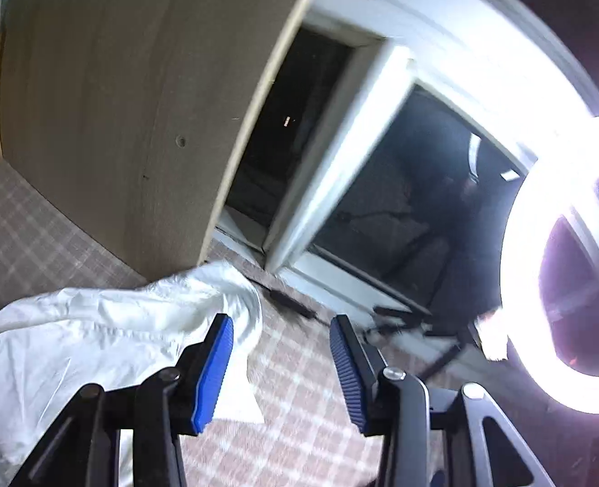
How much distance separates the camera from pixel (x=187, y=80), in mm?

186 millimeters

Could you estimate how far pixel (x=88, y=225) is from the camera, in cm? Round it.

33 centimeters

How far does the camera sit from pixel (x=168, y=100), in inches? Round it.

8 inches

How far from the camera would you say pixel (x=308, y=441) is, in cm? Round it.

30 centimeters

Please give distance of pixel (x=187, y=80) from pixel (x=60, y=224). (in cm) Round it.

35 centimeters

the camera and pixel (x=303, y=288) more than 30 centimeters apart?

yes

